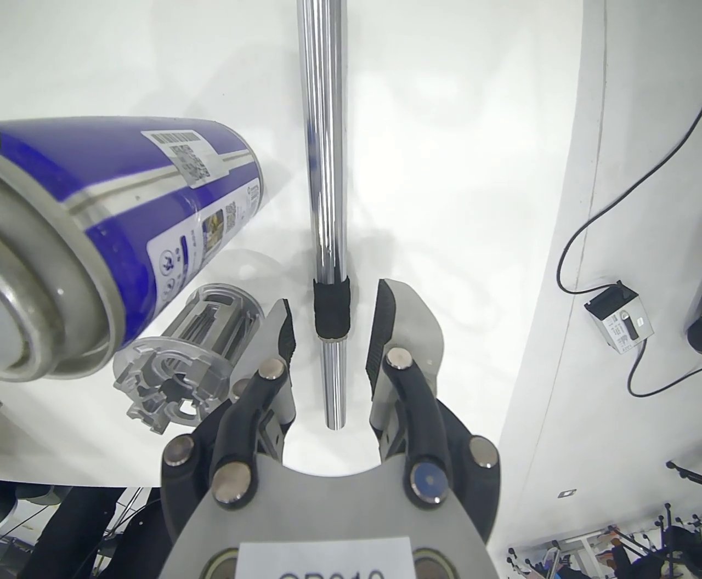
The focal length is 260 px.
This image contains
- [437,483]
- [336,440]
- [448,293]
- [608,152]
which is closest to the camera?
[437,483]

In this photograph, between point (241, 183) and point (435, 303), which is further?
point (435, 303)

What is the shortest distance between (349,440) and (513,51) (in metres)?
0.257

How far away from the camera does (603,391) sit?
100.9 cm

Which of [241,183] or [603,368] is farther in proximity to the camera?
[603,368]

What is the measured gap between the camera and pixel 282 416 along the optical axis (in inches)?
3.22

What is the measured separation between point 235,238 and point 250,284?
1.05 inches

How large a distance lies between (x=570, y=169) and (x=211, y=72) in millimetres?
869

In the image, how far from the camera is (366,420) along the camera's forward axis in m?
0.204

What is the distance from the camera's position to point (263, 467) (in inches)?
2.40

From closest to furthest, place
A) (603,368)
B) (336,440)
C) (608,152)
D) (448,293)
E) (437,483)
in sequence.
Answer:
1. (437,483)
2. (448,293)
3. (336,440)
4. (608,152)
5. (603,368)

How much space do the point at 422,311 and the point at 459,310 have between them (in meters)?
0.065

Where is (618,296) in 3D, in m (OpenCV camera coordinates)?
(0.884, 0.012, 0.773)

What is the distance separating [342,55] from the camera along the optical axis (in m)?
0.088

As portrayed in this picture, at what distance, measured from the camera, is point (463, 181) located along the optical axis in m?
0.113

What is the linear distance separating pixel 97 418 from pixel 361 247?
0.274 meters

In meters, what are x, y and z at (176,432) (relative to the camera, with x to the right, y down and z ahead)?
(-0.144, 0.124, 0.232)

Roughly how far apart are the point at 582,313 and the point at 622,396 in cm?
55.6

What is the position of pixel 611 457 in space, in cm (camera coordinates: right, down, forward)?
(137.5, 82.6, 120.9)

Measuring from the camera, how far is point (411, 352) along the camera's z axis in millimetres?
86

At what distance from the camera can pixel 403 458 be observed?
62 millimetres

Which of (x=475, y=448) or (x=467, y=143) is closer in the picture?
(x=475, y=448)

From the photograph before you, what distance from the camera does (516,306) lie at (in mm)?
147
